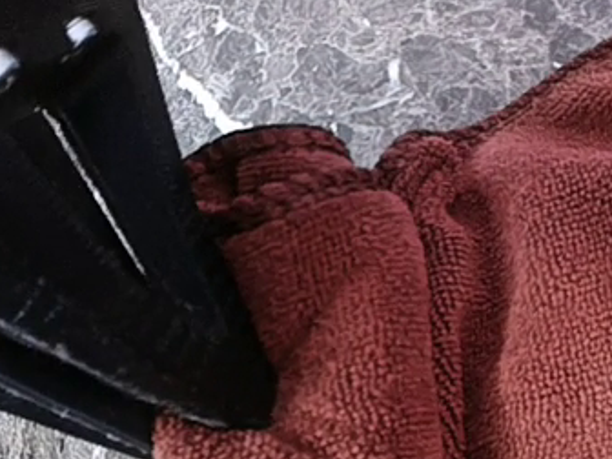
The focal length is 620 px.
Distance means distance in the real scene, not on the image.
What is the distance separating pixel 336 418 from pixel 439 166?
57 millimetres

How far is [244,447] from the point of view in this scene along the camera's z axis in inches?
3.20

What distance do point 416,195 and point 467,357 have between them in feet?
0.11

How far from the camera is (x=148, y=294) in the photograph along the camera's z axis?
0.246ft

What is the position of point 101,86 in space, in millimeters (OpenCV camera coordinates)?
(-31, -22, 90)

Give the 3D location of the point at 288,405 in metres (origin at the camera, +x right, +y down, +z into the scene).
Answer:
(-0.002, 0.025, 0.086)

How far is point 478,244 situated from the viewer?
0.11m

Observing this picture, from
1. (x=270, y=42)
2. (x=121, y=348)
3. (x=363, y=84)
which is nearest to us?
(x=121, y=348)

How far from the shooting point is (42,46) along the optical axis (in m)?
0.07

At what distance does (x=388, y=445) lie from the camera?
0.264ft

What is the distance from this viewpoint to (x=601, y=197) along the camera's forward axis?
93 millimetres

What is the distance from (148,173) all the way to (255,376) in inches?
1.32

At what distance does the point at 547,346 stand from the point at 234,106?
138 millimetres

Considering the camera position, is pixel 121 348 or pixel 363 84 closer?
pixel 121 348

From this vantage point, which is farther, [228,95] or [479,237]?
[228,95]

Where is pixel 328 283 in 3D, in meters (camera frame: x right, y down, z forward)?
(0.003, 0.008, 0.093)

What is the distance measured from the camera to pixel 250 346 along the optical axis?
0.292 feet

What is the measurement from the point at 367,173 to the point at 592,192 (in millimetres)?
38

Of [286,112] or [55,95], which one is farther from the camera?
[286,112]

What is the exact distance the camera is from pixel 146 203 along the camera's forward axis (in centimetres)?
9.0

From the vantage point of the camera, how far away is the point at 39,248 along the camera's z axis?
0.06m

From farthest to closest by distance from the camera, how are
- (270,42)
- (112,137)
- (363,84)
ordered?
(270,42) > (363,84) > (112,137)

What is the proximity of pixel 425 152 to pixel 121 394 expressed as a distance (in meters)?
0.07
